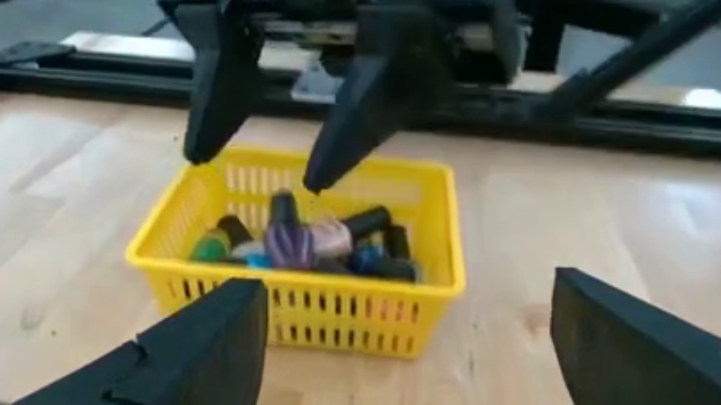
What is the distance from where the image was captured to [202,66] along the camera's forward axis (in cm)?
27.4

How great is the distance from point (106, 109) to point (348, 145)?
0.348 metres

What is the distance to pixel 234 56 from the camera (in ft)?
0.926

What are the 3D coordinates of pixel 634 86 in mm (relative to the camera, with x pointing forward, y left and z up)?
(588, -280, 119)

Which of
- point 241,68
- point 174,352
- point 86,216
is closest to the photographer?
point 174,352

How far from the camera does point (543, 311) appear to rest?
12.72 inches

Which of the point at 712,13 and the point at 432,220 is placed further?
the point at 712,13

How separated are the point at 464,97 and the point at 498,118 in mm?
39

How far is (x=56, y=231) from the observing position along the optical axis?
359 mm

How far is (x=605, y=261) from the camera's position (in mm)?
363

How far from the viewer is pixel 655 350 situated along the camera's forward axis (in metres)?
0.074

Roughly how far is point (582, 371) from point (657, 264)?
1.009 ft

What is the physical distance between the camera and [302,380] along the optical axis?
0.900ft

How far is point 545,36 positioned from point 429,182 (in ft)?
1.779

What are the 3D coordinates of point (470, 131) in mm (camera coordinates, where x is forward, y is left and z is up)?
(498, -94, 62)

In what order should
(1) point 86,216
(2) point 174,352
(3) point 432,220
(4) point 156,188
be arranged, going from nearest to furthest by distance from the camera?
(2) point 174,352
(3) point 432,220
(1) point 86,216
(4) point 156,188

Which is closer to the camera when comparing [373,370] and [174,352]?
[174,352]

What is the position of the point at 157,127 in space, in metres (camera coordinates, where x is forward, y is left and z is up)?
(0.481, 0.170, 0.063)

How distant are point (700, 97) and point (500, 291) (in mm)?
393

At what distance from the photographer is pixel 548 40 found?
0.788m

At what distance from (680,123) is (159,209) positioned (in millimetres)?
453

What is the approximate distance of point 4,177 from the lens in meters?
0.405

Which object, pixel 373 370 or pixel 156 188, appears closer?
pixel 373 370
